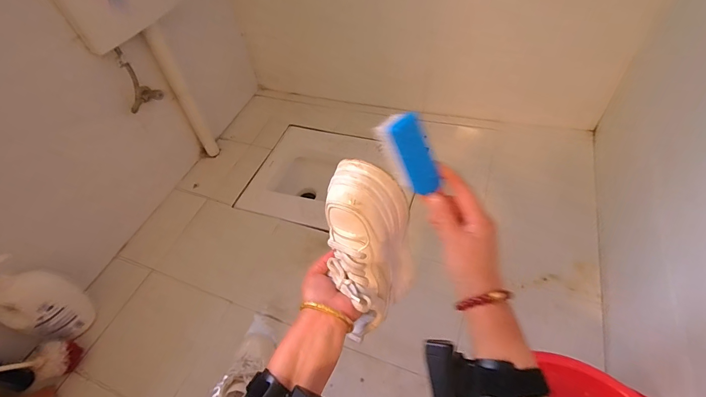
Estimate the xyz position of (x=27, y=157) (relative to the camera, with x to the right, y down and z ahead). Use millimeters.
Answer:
(-973, -122, 1026)

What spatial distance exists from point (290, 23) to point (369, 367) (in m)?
1.25

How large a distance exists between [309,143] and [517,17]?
901mm

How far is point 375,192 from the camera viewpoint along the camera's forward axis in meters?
0.40

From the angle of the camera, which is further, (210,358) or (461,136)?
(461,136)

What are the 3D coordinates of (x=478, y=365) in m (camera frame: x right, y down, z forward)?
(0.111, 0.148, 0.326)

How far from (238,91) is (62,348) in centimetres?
108.6

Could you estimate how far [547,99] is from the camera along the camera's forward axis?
1363mm

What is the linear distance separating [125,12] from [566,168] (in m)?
1.52

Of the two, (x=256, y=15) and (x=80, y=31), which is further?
(x=256, y=15)

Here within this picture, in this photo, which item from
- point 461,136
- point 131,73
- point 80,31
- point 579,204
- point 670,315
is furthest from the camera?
point 461,136

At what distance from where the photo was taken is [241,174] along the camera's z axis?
52.16 inches

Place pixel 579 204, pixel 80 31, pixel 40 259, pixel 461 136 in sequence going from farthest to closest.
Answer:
1. pixel 461 136
2. pixel 579 204
3. pixel 40 259
4. pixel 80 31

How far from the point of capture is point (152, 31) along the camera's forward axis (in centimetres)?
102.2

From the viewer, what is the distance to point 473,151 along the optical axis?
5.238 ft

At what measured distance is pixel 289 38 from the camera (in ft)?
4.66

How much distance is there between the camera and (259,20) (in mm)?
1375

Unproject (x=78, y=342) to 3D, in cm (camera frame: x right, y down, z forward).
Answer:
(-74.1, 38.8, 94.4)

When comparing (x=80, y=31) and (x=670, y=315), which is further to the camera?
(x=80, y=31)

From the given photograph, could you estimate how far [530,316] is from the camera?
0.94 m

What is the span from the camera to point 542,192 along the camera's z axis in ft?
4.75

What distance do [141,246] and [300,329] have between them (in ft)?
3.23

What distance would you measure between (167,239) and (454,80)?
4.173ft
